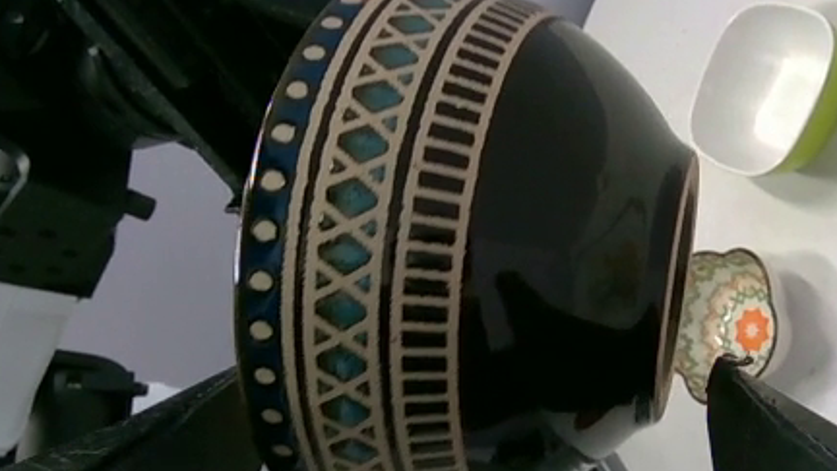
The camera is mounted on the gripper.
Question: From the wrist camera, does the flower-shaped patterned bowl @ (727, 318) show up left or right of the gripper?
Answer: Right, that's it.

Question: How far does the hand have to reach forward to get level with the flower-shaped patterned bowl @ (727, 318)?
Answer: 22.9 centimetres along the approach axis.

